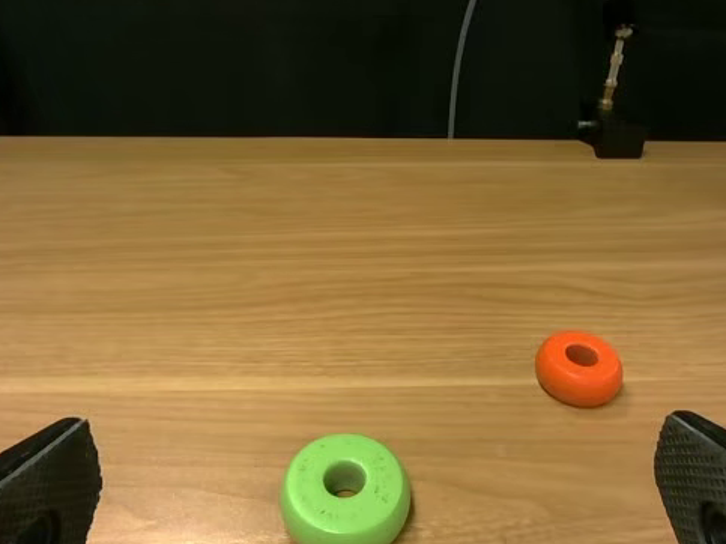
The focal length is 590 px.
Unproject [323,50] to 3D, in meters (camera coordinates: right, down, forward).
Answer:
(-0.044, -0.250, 0.648)

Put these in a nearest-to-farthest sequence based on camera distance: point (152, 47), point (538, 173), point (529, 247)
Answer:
point (529, 247)
point (538, 173)
point (152, 47)

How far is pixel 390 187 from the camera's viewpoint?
1.671ft

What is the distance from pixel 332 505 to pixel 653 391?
0.185 meters

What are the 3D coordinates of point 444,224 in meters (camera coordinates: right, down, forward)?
(0.063, -0.037, 0.457)

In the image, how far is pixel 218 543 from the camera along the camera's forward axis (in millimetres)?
238

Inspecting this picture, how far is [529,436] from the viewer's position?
28.5 centimetres

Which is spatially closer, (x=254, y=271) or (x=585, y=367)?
(x=585, y=367)

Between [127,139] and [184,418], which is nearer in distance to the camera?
[184,418]

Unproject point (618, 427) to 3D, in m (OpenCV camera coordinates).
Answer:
(0.125, 0.076, 0.291)

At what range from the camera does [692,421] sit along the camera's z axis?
7.6 cm

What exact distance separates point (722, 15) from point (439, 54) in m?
0.326

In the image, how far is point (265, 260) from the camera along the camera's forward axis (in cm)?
40.9

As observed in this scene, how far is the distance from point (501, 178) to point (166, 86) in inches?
15.61

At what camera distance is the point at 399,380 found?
12.44 inches

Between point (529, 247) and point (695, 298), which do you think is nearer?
point (695, 298)

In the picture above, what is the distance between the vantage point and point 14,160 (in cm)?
54.3

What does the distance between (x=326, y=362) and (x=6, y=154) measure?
428mm

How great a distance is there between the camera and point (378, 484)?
0.780ft

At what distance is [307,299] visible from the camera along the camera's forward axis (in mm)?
373

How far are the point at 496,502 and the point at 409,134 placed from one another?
0.524 metres

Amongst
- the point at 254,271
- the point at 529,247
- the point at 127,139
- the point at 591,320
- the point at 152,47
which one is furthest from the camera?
the point at 152,47

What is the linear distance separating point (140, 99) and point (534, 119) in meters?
0.464
